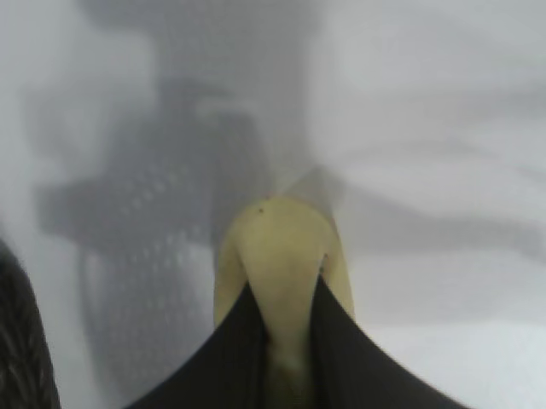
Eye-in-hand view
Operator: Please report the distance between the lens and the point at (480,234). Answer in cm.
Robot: That's 13.2 centimetres.
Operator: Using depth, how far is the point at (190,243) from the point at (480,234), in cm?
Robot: Approximately 10.0 centimetres.
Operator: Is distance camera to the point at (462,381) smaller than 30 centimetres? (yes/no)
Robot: yes
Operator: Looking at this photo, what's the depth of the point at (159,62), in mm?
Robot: It's 154 millimetres away.
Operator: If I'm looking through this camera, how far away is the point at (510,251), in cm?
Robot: Approximately 13.1 centimetres.
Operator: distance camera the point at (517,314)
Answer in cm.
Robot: Roughly 13.5 centimetres from the viewpoint.
